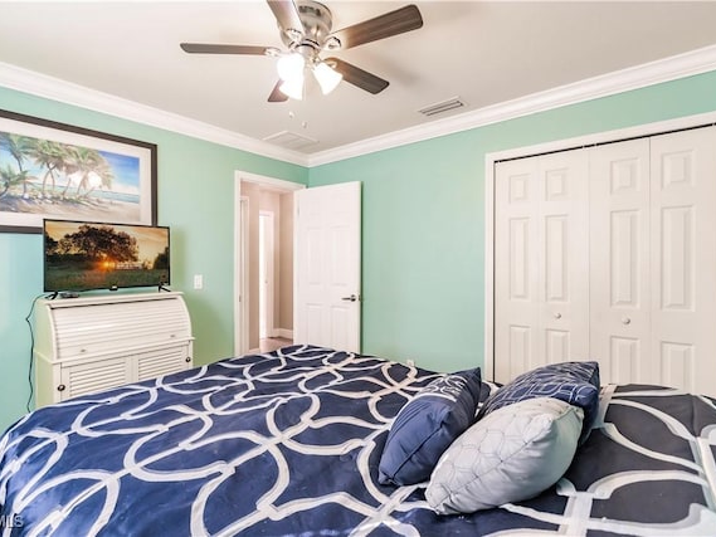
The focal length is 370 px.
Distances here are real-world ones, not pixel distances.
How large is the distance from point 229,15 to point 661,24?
2.16 metres

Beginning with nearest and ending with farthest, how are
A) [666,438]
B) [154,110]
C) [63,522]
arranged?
[63,522] < [666,438] < [154,110]

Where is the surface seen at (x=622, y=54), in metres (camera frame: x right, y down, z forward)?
(1.52, -1.23, 2.23)

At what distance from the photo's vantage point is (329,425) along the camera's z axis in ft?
4.44

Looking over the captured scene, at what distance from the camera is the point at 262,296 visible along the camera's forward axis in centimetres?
633

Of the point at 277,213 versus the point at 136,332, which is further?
the point at 277,213

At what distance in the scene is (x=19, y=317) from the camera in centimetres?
227

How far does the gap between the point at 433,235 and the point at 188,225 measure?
213 centimetres

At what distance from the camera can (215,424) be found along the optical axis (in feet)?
4.36

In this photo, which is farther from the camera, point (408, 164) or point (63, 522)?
point (408, 164)

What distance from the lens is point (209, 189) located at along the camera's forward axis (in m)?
3.27

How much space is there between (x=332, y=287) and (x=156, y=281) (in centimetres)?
165

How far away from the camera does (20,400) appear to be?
228 cm

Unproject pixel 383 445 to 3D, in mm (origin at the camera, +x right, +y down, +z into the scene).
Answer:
(79, 580, 1222)

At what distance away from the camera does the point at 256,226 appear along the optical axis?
510cm

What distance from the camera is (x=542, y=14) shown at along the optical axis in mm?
1850

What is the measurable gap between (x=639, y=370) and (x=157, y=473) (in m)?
2.76

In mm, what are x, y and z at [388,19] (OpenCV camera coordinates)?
(119, -1009, 1517)

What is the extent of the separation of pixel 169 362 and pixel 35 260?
1080 mm

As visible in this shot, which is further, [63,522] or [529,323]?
[529,323]

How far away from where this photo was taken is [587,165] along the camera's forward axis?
263 centimetres

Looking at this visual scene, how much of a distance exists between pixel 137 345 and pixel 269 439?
1665 mm

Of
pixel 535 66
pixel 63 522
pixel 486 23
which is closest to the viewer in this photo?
pixel 63 522
